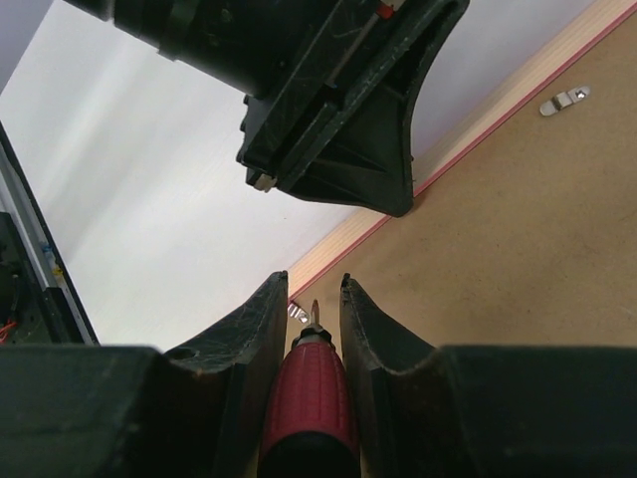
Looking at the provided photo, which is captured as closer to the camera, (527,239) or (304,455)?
(304,455)

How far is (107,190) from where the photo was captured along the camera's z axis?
1.212 ft

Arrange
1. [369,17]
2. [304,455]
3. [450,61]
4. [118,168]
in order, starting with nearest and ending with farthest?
[304,455] < [369,17] < [450,61] < [118,168]

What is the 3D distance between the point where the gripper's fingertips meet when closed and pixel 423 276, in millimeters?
91

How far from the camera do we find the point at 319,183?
0.585 ft

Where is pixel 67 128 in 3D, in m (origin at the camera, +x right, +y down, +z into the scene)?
(-0.271, -0.117, 0.413)

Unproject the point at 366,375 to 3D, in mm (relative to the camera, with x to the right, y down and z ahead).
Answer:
(8, 25, 70)

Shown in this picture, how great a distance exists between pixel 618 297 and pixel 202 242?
10.36 inches

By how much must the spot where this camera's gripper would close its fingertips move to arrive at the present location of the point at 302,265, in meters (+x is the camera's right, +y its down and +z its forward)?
(-0.009, 0.000, 0.107)

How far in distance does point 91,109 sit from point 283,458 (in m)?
0.430

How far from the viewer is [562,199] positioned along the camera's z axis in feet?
0.623

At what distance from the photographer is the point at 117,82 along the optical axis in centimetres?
37.9

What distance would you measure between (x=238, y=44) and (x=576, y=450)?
0.132m

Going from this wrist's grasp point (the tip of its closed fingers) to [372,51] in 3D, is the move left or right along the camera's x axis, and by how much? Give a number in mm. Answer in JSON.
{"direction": "right", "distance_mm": 20}

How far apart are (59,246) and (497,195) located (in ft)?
1.351

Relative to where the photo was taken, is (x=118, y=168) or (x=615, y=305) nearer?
(x=615, y=305)

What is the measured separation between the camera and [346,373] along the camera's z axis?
0.369 feet

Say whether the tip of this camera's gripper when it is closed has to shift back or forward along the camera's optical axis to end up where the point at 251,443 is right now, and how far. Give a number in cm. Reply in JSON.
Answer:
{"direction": "back", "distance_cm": 7.2}

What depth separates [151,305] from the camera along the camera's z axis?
32.5cm

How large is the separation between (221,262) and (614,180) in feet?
0.804

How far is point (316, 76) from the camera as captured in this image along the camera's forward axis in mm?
126

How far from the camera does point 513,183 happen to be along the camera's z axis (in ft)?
0.661

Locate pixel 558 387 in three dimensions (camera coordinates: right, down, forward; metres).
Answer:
(0.020, 0.012, 0.032)

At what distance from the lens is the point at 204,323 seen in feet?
0.971

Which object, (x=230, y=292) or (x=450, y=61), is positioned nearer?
(x=450, y=61)

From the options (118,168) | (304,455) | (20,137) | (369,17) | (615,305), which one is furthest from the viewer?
(20,137)

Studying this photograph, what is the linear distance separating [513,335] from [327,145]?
0.430 feet
